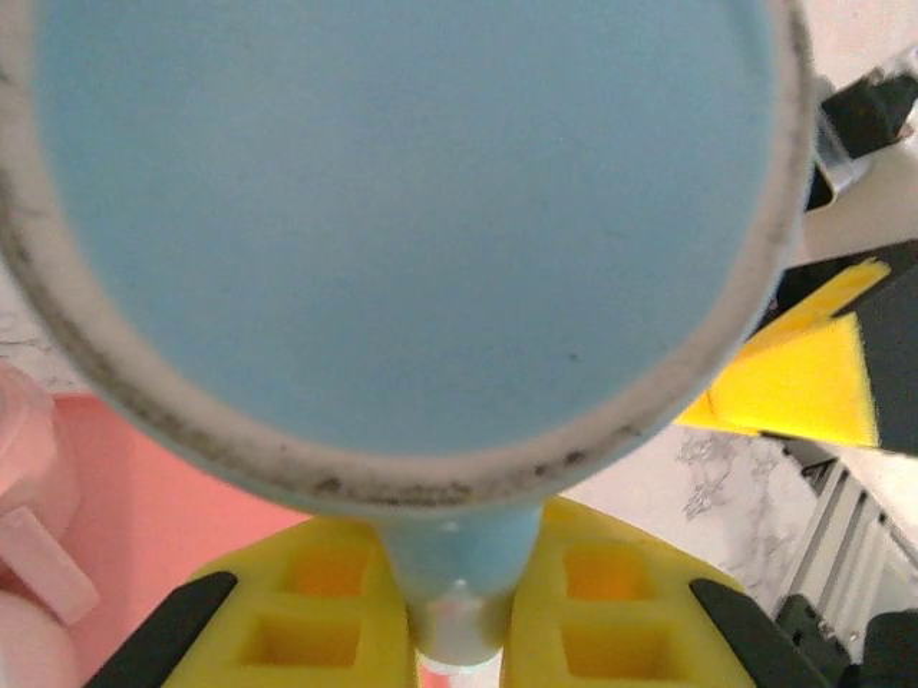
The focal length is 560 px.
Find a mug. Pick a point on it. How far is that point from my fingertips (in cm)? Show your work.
Where the fingertips would meet: pixel (462, 516), depth ~ 9.5 cm
Mug: pixel (403, 258), depth ~ 4.8 cm
Ahead = object depth - fingertip depth = 4.8 - 9.5 = -4.7 cm
Right of the fingertips ~ -0.6 cm
Down from the fingertips ~ -3.7 cm
Straight-line distance = sqrt(ahead**2 + right**2 + down**2) = sqrt((-4.7)**2 + (-0.6)**2 + (-3.7)**2) = 6.0 cm
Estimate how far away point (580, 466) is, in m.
0.05
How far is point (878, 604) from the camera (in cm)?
55.3
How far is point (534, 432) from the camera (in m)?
0.05
